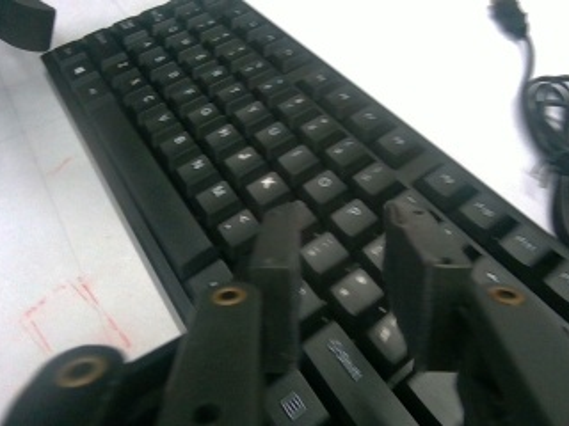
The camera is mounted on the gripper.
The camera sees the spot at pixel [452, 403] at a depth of 10.9 cm.
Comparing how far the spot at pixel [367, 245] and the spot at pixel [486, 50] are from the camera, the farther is the spot at pixel [486, 50].
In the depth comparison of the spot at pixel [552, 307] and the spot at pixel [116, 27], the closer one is the spot at pixel [552, 307].
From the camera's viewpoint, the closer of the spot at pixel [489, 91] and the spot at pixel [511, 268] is the spot at pixel [511, 268].
